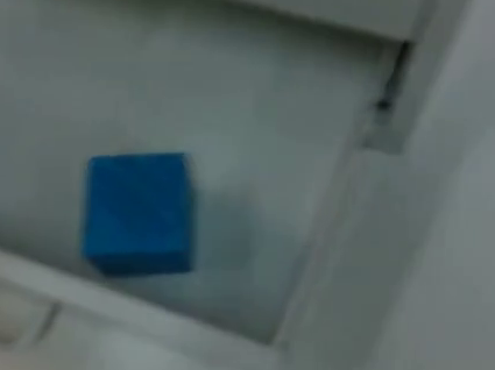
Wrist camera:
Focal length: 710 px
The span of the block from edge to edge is 54 mm.
